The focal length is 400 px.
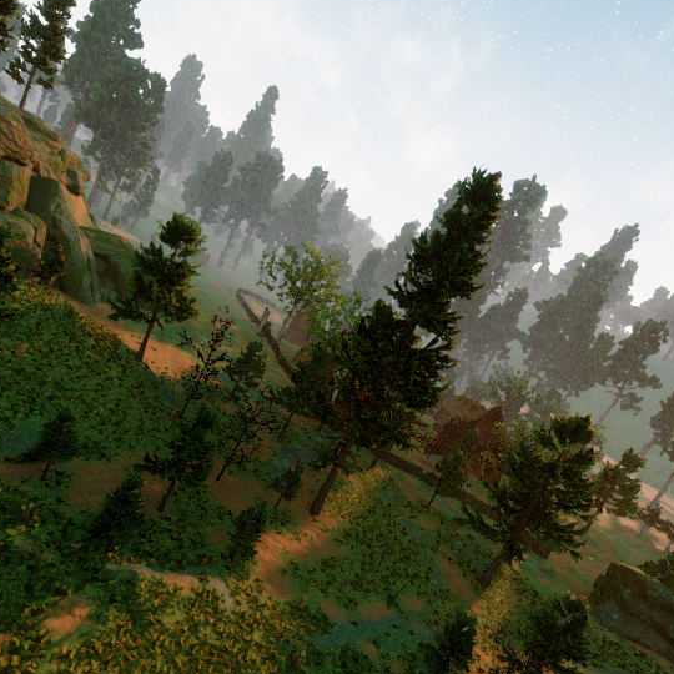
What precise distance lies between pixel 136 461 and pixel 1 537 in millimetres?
9325

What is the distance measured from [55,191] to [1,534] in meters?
31.3

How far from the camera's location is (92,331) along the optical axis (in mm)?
29772

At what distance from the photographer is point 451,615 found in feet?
79.3

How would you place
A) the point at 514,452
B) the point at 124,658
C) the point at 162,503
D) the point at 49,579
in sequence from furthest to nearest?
the point at 514,452 > the point at 162,503 > the point at 49,579 > the point at 124,658

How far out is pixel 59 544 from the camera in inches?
562

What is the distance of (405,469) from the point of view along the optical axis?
4061 cm

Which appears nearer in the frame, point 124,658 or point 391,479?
point 124,658

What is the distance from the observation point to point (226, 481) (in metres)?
26.2

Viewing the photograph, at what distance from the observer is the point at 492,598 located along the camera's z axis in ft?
89.5

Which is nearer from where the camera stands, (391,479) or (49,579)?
(49,579)

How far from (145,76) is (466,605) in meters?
95.5

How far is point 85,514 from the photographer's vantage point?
16.8 metres

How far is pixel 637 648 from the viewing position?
2623 centimetres

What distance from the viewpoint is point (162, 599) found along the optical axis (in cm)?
1437

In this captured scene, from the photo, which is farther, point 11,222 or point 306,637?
point 11,222

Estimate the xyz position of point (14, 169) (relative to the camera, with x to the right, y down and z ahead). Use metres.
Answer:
(-24.00, -12.37, 29.50)

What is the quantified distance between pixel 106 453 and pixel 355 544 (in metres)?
17.2

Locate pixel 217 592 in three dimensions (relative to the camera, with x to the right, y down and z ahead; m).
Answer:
(-5.21, 11.15, 16.54)

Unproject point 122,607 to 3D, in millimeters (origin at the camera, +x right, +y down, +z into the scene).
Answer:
(-7487, 9463, 13091)

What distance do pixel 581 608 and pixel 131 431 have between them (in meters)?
25.5

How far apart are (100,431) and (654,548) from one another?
69.4m

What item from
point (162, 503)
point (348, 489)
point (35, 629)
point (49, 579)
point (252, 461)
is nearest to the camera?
point (35, 629)
